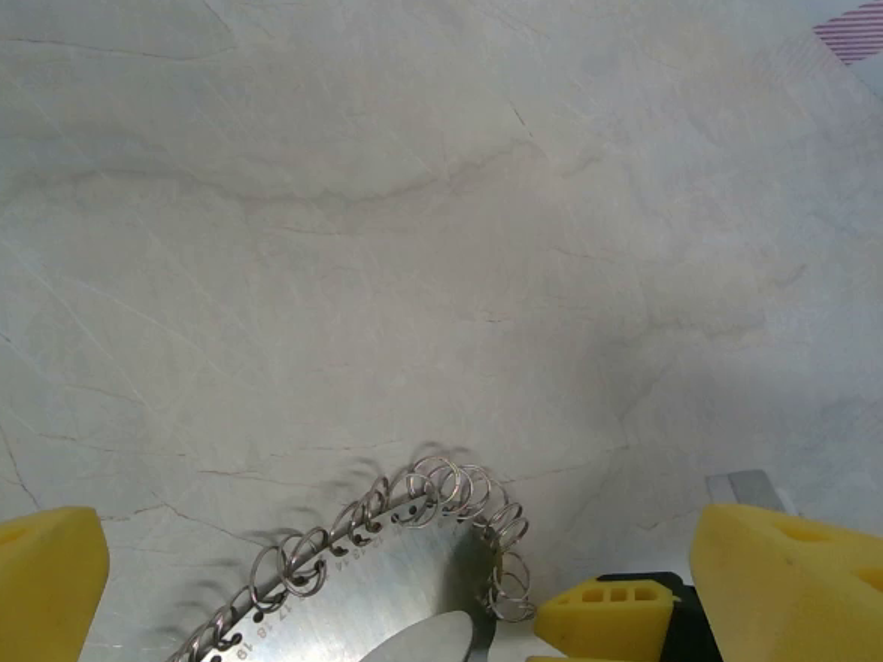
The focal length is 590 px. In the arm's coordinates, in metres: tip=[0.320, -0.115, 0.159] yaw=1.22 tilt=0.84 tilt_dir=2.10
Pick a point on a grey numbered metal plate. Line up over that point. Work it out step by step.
Grey numbered metal plate: at (412, 575)
Spot straight below the gripper: (164, 467)
Offset right in the image ~ 0.107 m
Offset up in the image ~ -0.052 m
Image right, in the arm's axes = (cos(yaw), sin(yaw)) = (cos(1.22), sin(1.22)) = (0.344, 0.939)
Image up, in the arm's axes = (-sin(yaw), cos(yaw)) = (-0.939, 0.344)
Move = offset right * image right + offset up * image up = 0.107 * (0.344, 0.939) + (-0.052) * (-0.939, 0.344) = (0.086, 0.083) m
Goal = tip + move = (0.320, -0.115) + (0.086, 0.083) = (0.406, -0.032) m
Length of the move = sqrt(0.086**2 + 0.083**2) = 0.120 m
Lined up already (within 0.02 m)? 0.120 >= 0.02, so no
